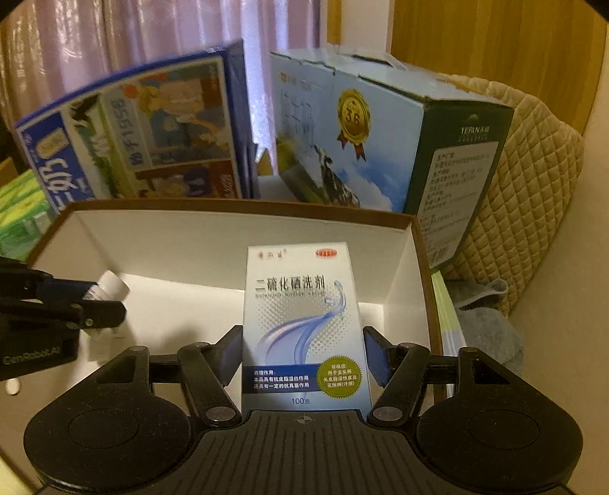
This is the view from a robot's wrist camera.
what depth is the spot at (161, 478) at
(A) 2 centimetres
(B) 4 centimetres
B
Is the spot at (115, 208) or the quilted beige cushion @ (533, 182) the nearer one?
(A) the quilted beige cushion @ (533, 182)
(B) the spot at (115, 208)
B
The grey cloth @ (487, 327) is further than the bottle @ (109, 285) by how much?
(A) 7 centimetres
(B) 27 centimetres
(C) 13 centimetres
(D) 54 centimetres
B
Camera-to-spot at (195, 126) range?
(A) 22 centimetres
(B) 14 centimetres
A
